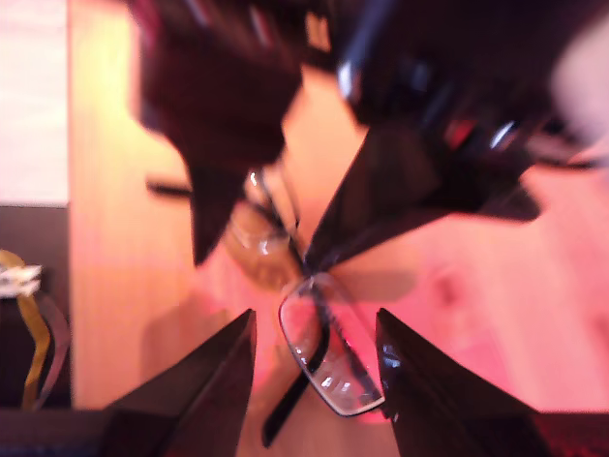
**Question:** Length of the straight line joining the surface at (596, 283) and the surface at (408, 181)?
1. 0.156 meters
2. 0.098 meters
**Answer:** 1

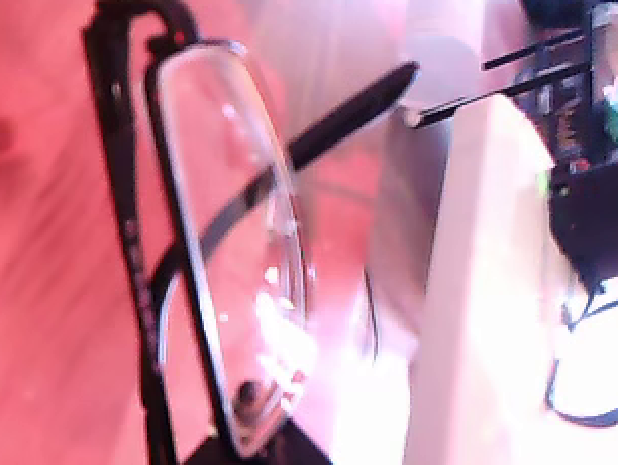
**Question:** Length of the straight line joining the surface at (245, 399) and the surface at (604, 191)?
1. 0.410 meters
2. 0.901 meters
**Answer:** 1

